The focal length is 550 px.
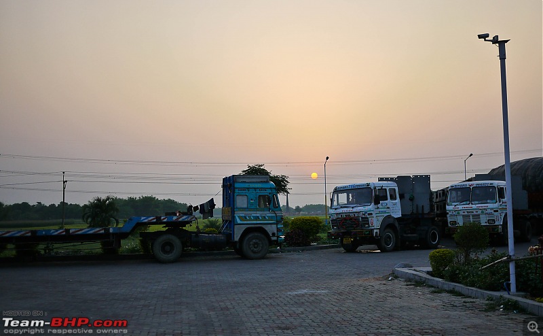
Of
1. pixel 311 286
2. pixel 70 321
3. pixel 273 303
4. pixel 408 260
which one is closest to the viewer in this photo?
pixel 70 321

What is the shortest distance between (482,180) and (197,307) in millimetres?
21064

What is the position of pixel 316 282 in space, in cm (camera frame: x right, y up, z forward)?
(115, -291, 1398)

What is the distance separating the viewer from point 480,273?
11148 millimetres

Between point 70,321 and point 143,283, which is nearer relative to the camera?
point 70,321

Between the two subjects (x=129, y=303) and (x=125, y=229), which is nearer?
(x=129, y=303)

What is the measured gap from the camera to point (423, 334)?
783cm

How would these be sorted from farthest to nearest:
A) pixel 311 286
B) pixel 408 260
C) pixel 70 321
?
1. pixel 408 260
2. pixel 311 286
3. pixel 70 321

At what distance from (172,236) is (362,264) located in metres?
7.31

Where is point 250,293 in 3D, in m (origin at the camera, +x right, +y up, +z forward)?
(-0.46, -2.80, 12.26)

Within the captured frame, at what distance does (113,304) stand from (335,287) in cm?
513

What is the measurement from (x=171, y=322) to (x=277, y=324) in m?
1.72

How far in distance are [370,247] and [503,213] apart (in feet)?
22.3

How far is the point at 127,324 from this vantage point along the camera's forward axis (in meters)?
8.75

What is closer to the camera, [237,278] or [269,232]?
[237,278]

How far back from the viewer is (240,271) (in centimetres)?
1723

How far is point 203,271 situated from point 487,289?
9252 mm

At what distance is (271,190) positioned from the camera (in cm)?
2258

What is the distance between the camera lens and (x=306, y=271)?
55.5 feet

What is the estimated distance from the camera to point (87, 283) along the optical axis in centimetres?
1427

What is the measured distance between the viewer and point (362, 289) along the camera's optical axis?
12539mm

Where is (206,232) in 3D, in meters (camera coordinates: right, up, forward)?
(-2.63, -2.60, 22.25)

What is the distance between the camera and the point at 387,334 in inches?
308
